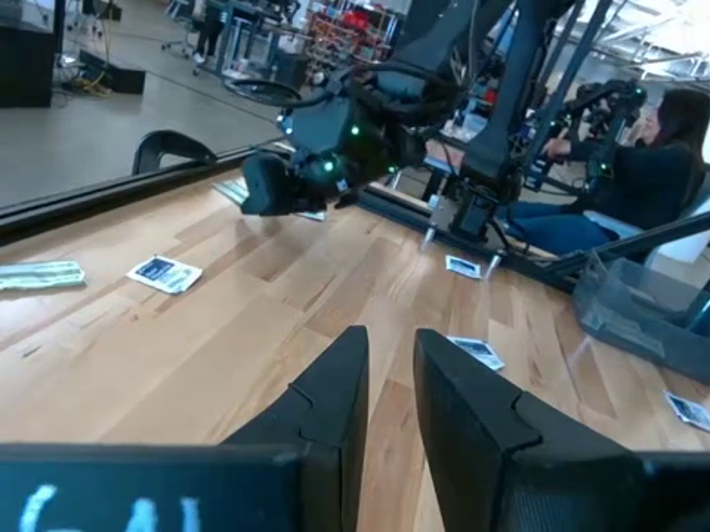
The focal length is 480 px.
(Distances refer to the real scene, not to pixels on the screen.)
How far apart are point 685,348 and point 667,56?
160.87 inches

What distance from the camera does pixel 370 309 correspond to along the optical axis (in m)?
0.489

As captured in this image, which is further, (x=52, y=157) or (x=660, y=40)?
(x=660, y=40)

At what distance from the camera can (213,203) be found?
1.956 ft

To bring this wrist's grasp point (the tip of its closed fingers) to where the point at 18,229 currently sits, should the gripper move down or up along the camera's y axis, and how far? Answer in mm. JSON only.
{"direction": "up", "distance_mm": 51}

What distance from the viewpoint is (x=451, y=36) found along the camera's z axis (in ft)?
1.540

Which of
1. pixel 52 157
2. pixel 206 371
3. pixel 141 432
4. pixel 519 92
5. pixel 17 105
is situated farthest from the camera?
pixel 17 105

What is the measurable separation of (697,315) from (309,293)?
59.7cm

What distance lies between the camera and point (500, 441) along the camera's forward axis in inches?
2.44

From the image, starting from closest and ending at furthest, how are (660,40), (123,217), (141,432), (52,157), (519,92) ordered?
(141,432), (123,217), (519,92), (52,157), (660,40)

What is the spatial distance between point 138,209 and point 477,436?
0.516 meters

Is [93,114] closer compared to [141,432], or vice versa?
[141,432]

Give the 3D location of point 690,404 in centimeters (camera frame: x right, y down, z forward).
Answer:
(38.4, 15.8, 54.0)

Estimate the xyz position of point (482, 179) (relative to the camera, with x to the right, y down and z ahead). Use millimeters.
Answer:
(189, -128, 708)

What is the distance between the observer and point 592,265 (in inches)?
25.95

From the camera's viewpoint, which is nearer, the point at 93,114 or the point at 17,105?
the point at 17,105

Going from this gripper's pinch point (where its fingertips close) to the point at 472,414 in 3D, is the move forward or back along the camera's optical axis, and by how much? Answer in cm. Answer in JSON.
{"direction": "back", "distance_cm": 3.9}

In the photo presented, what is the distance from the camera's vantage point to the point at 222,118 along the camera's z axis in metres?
4.172

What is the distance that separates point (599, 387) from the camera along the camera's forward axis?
50.5cm

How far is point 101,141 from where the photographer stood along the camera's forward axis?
3.410 m

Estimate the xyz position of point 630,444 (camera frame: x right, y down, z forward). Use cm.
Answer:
(25.1, 16.2, 42.9)

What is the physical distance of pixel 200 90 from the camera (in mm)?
4572

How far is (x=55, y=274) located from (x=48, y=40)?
3.883 meters

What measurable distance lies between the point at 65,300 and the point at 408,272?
1.249ft

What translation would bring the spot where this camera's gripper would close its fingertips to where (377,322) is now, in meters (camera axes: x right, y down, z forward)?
(0.012, 0.035, 0.359)

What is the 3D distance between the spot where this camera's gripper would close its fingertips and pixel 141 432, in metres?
0.225

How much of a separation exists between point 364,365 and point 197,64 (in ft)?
17.890
